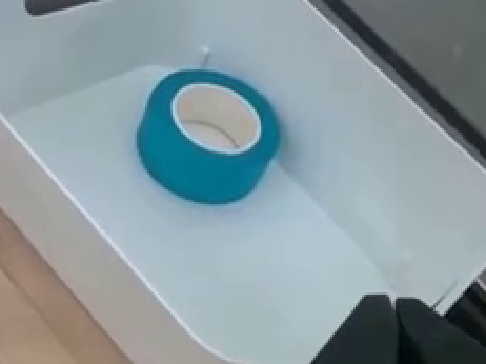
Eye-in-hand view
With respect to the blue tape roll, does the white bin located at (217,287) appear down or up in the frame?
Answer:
Down.
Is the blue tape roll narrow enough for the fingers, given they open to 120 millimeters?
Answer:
Yes.
